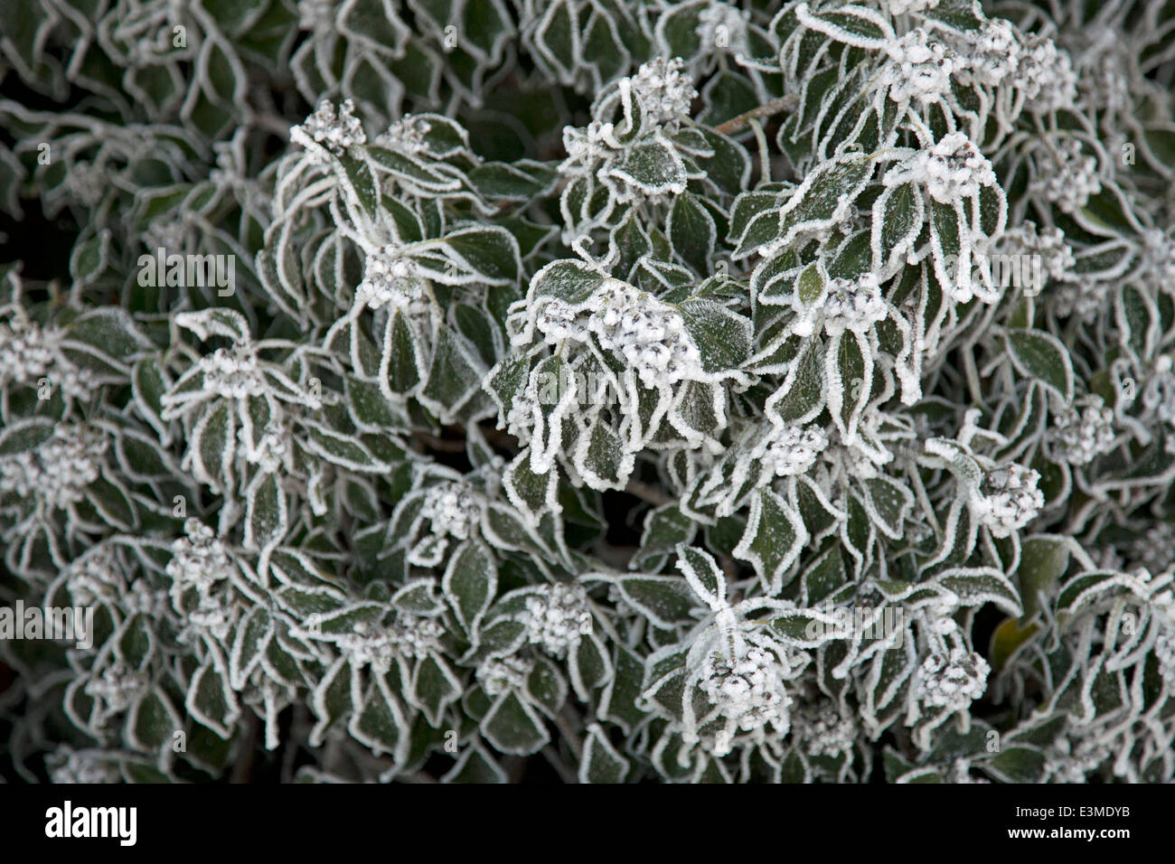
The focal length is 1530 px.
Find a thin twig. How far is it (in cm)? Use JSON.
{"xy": [756, 114], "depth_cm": 81.9}
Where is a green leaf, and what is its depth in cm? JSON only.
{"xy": [1042, 360], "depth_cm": 82.8}
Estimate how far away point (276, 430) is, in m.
0.805
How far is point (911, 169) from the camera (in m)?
0.715
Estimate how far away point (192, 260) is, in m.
0.886
